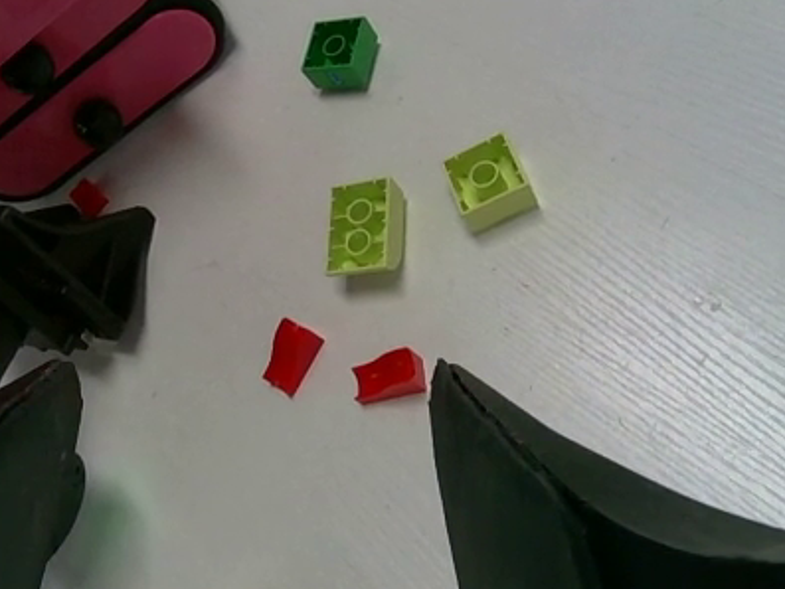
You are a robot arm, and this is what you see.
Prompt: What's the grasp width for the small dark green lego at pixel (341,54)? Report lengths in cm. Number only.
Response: 3.8

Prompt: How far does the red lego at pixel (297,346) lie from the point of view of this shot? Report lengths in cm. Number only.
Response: 37.5

